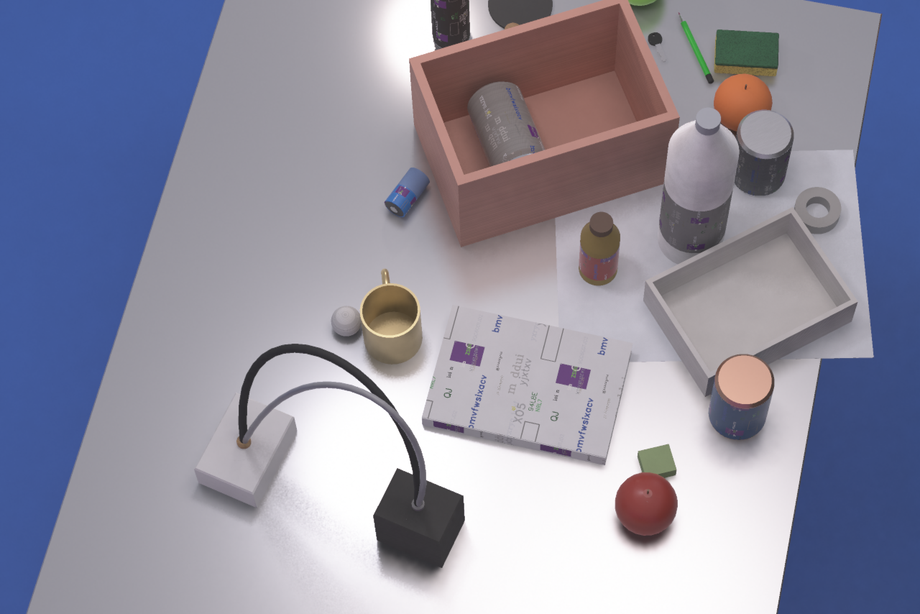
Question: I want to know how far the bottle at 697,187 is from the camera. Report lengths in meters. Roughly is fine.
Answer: It's roughly 2.8 m from the lens.

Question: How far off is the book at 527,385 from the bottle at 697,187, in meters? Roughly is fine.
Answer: Somewhere around 0.3 m.

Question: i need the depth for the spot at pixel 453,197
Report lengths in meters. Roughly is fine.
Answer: 2.9 m.

